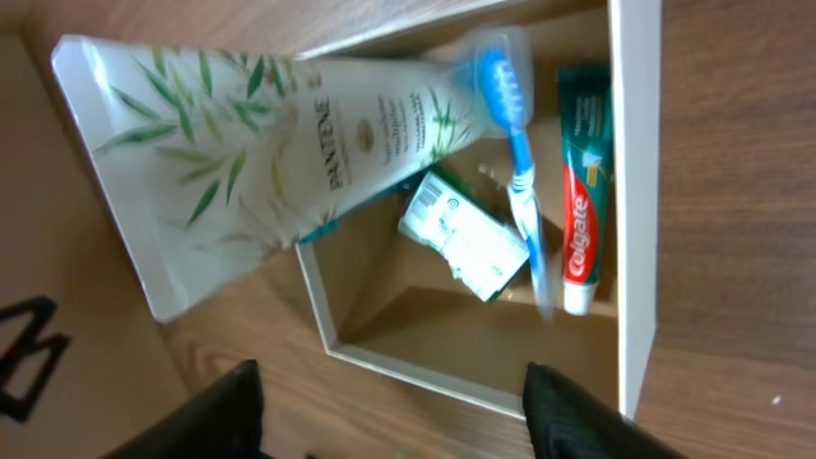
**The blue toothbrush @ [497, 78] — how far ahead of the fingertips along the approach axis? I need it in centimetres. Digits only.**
14.3

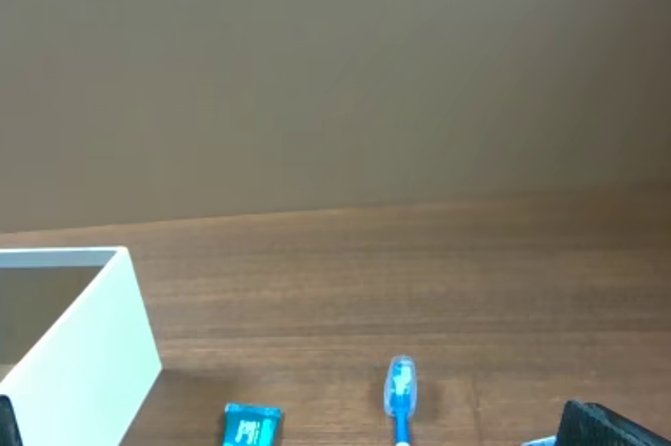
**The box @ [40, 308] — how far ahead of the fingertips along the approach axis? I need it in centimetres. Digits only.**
25.3

